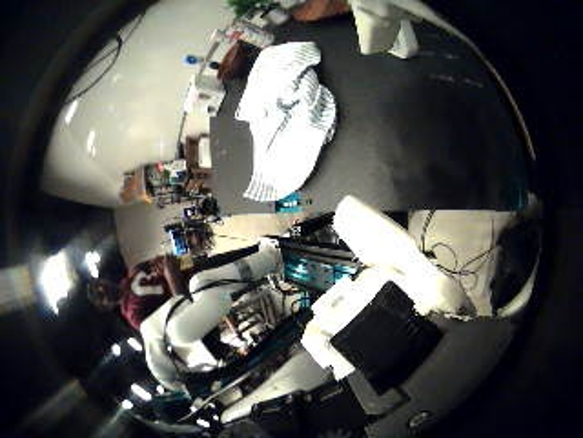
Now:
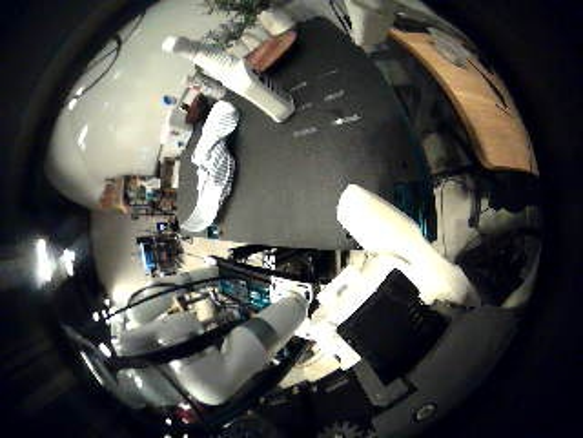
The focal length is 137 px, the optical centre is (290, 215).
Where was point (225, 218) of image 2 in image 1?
[316, 178]
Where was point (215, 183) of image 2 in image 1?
[312, 123]
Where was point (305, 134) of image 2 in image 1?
[440, 81]
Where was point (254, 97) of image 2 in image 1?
out of view
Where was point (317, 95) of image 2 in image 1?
out of view
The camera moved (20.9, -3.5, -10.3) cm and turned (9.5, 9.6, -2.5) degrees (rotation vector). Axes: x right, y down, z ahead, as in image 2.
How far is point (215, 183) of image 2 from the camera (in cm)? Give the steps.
Match in image 1: (312, 123)
Lens distortion: too large to triangulate
Estimated depth ≈ 34.1 cm
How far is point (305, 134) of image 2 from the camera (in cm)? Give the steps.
Match in image 1: (440, 81)
Lens distortion: too large to triangulate
Estimated depth ≈ 24.0 cm
